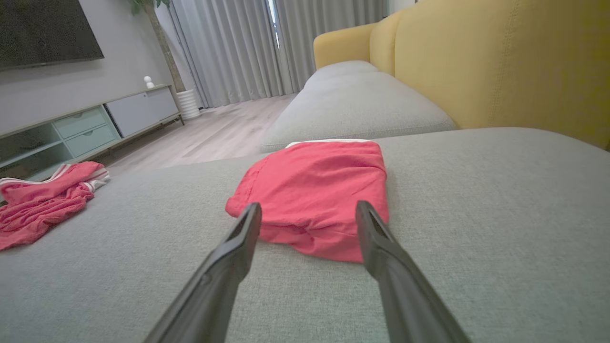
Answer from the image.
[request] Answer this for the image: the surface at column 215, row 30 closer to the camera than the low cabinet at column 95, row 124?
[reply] No.
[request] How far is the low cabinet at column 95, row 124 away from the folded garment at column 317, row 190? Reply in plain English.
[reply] Approximately 2478 millimeters.
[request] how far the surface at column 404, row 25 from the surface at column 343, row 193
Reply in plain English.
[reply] ~1325 millimeters
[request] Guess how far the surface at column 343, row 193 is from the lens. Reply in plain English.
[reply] Close to 238 millimeters.
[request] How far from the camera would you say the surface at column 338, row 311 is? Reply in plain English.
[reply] I'd estimate 174 millimeters.
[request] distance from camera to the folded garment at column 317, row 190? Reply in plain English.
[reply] I'd estimate 250 millimeters.
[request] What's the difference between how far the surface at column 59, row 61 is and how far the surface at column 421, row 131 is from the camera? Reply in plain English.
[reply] It's 1261 millimeters farther away.
